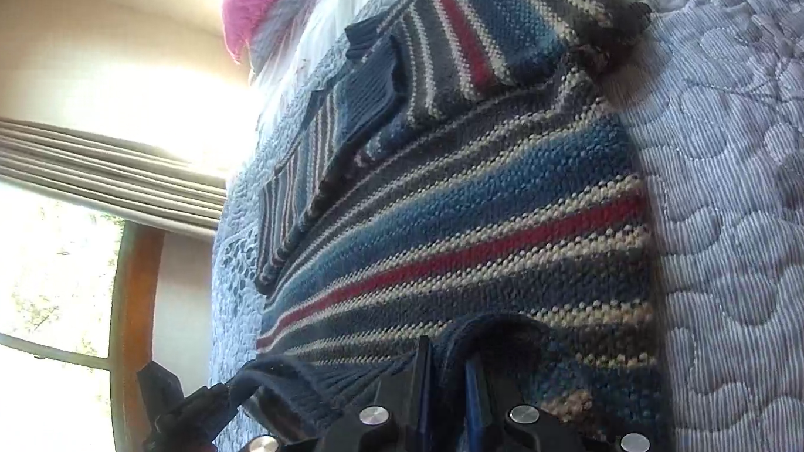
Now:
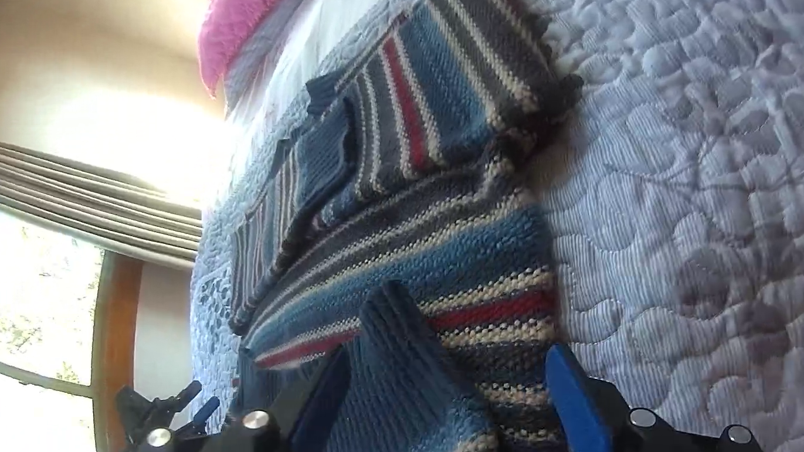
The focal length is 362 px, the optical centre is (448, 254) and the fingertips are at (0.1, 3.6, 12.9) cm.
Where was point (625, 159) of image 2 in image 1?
[705, 74]
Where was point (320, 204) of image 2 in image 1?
[364, 138]
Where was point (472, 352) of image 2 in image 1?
[556, 268]
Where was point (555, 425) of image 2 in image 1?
[655, 346]
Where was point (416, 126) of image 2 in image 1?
[475, 50]
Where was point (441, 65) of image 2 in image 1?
out of view
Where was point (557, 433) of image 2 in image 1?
[659, 356]
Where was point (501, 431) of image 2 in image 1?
[592, 365]
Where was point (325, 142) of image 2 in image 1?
[368, 80]
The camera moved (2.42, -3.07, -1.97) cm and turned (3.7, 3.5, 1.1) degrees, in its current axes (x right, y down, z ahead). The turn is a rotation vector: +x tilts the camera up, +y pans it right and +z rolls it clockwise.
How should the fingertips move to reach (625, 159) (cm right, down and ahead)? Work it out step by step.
Match in image 1: (705, 74)
Lens distortion: too large to triangulate
Depth by eye: about 14.3 cm
Right of the camera: about 7.9 cm
Down from the camera: about -4.2 cm
Offset = (right, down, depth) - fingertips = (7.9, -4.2, 14.3) - (0.1, 3.6, 12.9) = (7.8, -7.8, 1.4) cm
If I closed now, would that point be between the fingertips? no
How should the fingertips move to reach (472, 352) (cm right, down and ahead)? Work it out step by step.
Match in image 1: (556, 268)
Lens distortion: small
With the camera's turn undone = (556, 268) rotated by (-3.7, -3.5, -1.1) degrees = (533, 289)
Disparity in y = 289 - 352 = -63 px
Pixels from centre = 289 - 254 = 35 px
Depth = (focal length * move down - pixels from centre * move ahead) / disparity = (362 * (-3.07) - 35 * (-1.97)) / (-63) = (-1111.34 - (-68.95)) / (-63) = -1042.39 / (-63) = 16.5 cm
Right of the camera: about 1.2 cm
Down from the camera: about 4.6 cm
Offset = (right, down, depth) - fingertips = (1.2, 4.6, 16.5) - (0.1, 3.6, 12.9) = (1.1, 1.0, 3.6) cm
If I closed now, would that point be between the fingertips? no
